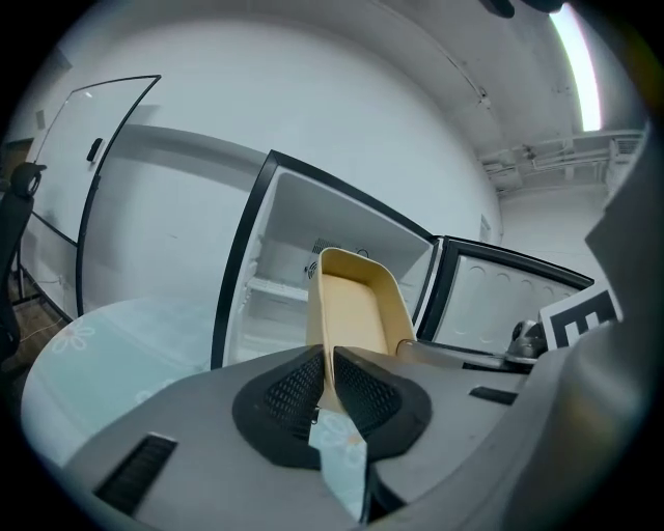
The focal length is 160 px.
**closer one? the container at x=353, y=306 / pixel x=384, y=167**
The container at x=353, y=306 is in front.

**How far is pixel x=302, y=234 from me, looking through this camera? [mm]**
Maybe 441 mm.

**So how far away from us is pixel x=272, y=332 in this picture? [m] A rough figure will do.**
About 0.44 m from the camera.

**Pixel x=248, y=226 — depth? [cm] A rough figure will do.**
Approximately 21 cm.

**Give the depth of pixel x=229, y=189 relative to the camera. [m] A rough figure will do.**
Around 0.69 m.

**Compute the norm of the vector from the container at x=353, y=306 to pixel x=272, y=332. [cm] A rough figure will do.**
approx 36 cm

